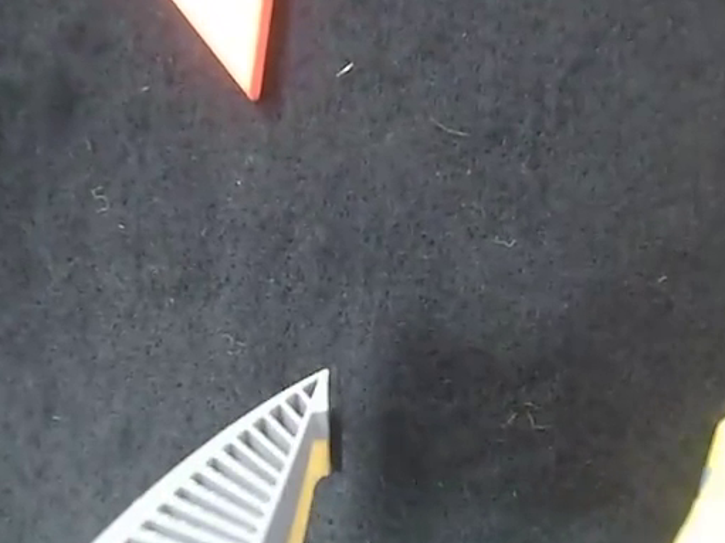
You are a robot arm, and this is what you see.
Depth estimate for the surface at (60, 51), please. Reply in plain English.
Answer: Somewhere near 6.2 inches.
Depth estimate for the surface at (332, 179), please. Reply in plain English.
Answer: Somewhere near 5.8 inches.
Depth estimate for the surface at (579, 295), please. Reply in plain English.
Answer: Somewhere near 5.5 inches.
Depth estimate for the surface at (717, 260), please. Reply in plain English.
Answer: Somewhere near 5.4 inches.
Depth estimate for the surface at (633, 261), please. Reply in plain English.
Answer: Somewhere near 5.4 inches.
